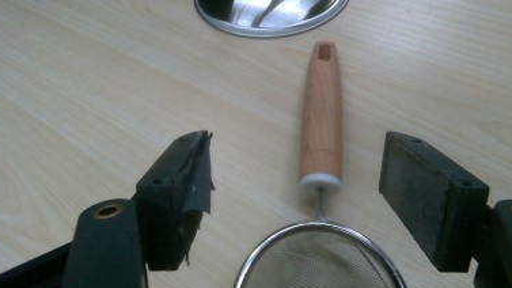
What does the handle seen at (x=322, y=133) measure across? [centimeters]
2.3 centimeters
